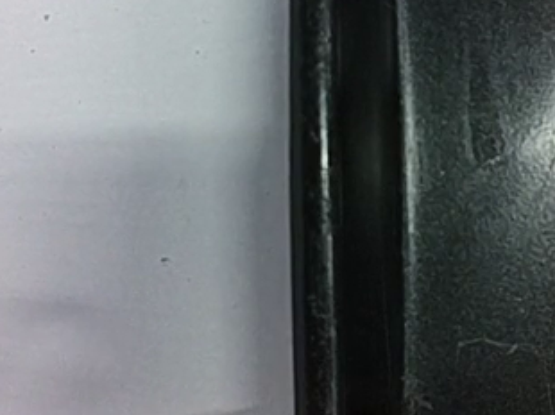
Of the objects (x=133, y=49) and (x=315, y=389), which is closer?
(x=315, y=389)

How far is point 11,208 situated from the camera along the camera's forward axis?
0.119 meters

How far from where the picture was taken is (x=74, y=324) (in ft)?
0.381

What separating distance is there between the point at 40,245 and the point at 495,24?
0.313ft

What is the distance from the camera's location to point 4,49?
11.9 cm

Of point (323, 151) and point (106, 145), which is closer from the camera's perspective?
point (323, 151)

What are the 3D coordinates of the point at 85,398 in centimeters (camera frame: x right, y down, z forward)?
(-3.9, 3.9, 11.6)

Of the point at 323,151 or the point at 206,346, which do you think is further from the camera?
the point at 206,346

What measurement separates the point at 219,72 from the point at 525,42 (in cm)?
5.4

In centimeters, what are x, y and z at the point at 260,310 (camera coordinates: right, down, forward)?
(-0.3, 1.8, 10.7)

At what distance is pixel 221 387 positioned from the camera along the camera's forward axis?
0.359ft

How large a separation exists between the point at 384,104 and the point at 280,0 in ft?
0.093

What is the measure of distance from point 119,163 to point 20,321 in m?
0.041

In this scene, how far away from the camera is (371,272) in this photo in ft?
0.304

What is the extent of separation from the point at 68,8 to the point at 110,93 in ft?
0.070

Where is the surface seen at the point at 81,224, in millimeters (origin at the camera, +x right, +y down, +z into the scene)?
(-38, 4, 115)

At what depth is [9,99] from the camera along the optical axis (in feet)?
0.390

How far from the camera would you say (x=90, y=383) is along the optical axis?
0.379 ft

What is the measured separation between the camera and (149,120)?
11.1 cm

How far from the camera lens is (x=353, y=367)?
0.284ft
